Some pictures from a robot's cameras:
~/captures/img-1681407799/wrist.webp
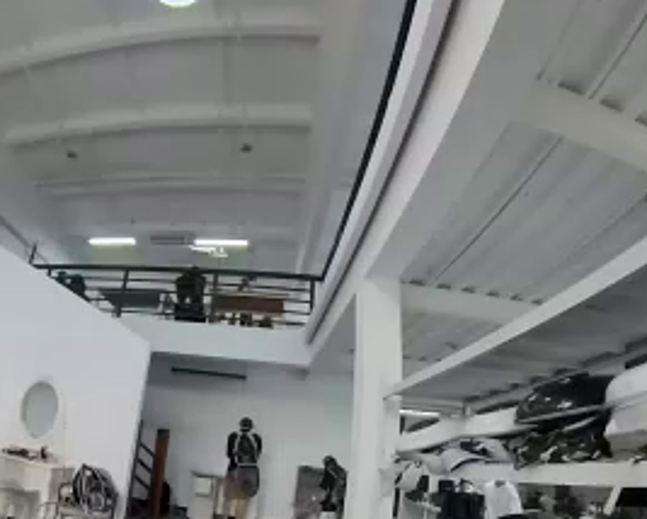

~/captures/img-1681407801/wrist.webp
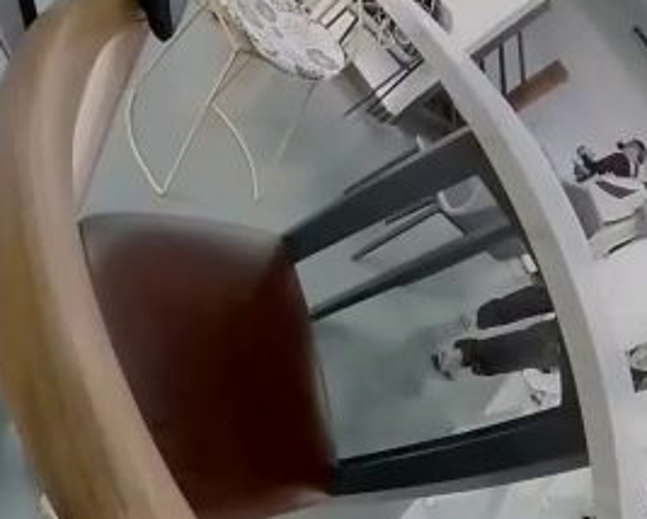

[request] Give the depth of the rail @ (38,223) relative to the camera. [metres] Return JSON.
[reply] {"value_m": 0.09}
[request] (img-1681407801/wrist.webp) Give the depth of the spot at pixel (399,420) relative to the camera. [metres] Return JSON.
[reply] {"value_m": 1.31}
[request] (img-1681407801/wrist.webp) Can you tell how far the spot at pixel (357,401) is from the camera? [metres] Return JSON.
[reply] {"value_m": 1.18}
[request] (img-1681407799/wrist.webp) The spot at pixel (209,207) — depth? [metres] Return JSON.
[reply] {"value_m": 7.49}
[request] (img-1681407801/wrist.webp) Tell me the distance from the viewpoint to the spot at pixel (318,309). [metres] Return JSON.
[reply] {"value_m": 1.07}
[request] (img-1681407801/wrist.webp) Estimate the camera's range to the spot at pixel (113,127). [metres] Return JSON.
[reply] {"value_m": 0.98}
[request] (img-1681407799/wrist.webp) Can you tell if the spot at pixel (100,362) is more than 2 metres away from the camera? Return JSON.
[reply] {"value": true}
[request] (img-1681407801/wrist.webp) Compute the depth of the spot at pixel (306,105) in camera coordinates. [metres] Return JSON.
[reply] {"value_m": 1.93}
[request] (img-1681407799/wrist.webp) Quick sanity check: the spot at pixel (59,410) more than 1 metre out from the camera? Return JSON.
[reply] {"value": true}
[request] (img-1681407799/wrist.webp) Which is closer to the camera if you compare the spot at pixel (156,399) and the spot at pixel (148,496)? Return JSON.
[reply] {"value": "spot at pixel (148,496)"}
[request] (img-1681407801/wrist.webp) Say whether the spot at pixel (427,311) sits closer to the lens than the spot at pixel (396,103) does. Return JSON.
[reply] {"value": true}
